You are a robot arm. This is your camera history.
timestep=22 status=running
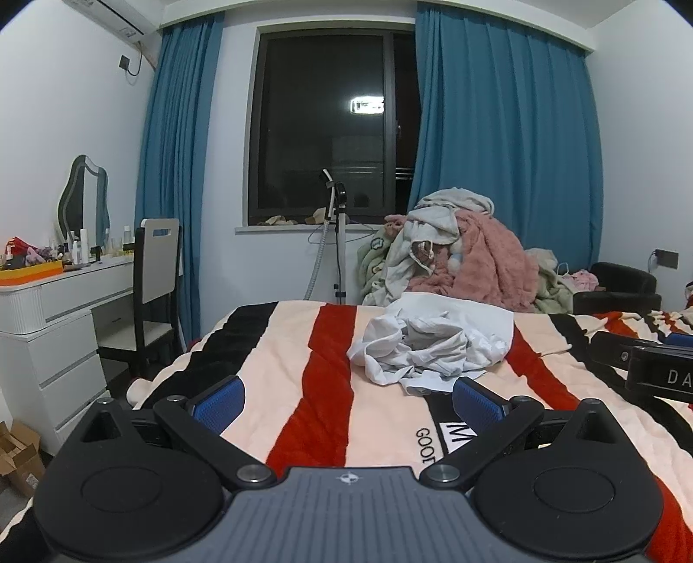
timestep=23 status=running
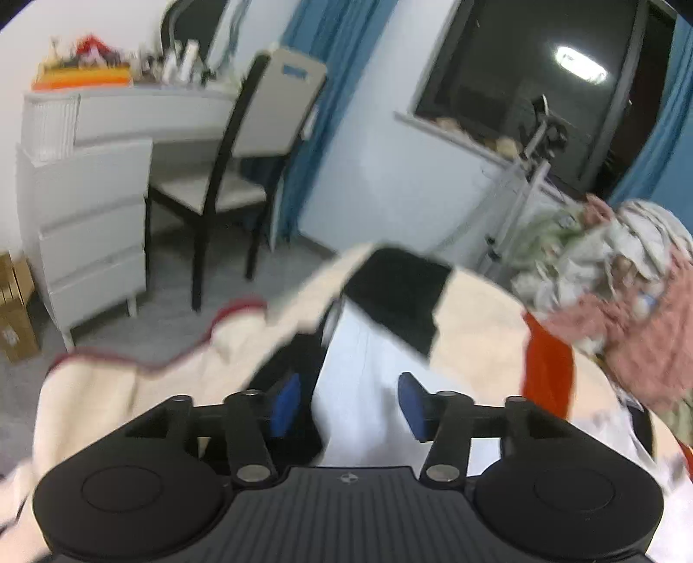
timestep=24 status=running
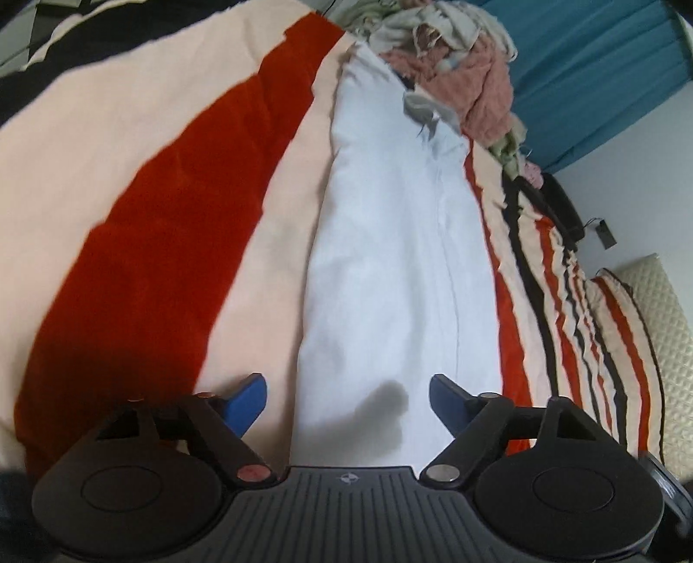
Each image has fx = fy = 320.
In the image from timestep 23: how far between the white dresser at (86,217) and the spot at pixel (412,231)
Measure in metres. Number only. 1.30
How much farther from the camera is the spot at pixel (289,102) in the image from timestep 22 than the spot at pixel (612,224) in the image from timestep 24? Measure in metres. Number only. 0.34
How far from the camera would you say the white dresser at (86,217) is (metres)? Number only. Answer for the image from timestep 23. 0.61
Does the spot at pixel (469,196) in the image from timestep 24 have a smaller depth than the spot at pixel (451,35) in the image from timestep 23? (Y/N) Y
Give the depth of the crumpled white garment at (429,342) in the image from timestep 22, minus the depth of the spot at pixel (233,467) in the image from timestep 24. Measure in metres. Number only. 0.48
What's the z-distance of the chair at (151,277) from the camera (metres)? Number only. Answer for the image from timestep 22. 1.16
